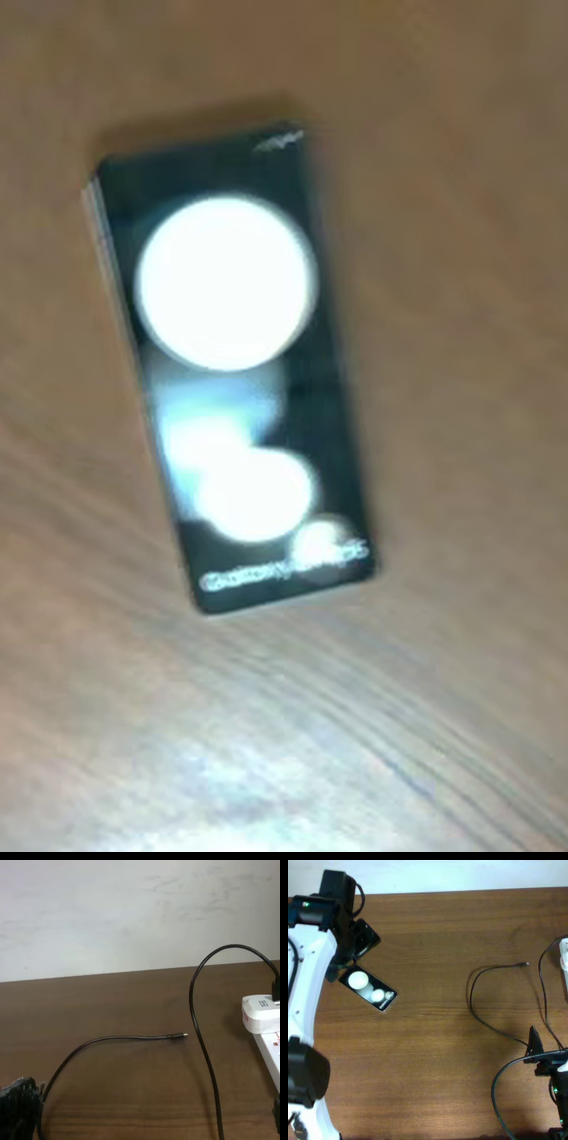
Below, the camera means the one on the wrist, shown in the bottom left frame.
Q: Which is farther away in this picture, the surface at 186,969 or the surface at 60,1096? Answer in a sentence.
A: Of the surface at 186,969 and the surface at 60,1096, the one sitting further away is the surface at 186,969.
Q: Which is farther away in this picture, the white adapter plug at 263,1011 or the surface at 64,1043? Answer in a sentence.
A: Of the white adapter plug at 263,1011 and the surface at 64,1043, the one sitting further away is the surface at 64,1043.
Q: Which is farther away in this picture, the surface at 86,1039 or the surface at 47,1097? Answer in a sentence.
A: Of the surface at 86,1039 and the surface at 47,1097, the one sitting further away is the surface at 86,1039.
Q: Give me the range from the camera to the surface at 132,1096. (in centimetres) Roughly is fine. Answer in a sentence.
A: From the viewpoint of this photo, the surface at 132,1096 is 30 centimetres away.
